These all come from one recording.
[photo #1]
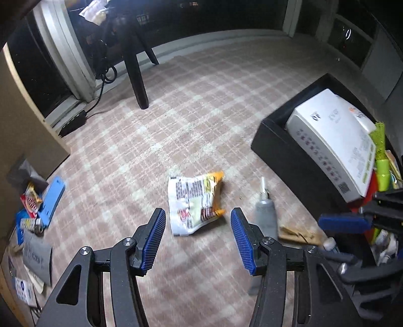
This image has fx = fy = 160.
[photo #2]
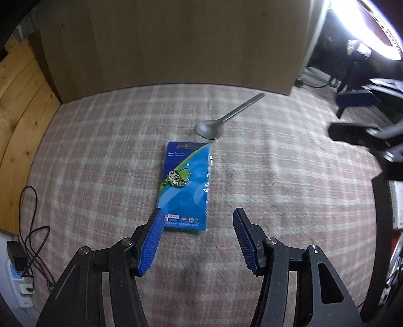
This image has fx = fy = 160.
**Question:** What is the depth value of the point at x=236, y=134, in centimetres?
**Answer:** about 20.3cm

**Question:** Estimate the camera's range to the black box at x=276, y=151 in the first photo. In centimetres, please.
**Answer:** about 14.3cm

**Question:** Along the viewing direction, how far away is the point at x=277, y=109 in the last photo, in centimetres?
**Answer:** about 22.6cm

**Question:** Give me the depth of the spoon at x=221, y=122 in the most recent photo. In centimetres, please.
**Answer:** about 21.1cm

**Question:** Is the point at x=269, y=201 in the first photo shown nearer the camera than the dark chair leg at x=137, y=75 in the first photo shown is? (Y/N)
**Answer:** Y

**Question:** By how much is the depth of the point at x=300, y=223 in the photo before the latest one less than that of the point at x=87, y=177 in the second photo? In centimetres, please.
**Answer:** 3.9cm

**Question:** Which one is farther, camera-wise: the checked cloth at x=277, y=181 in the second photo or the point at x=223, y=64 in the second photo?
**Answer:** the point at x=223, y=64 in the second photo

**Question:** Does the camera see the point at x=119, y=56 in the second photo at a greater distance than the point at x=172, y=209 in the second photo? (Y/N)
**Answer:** Y

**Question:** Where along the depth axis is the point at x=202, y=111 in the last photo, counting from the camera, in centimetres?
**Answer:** about 22.0cm

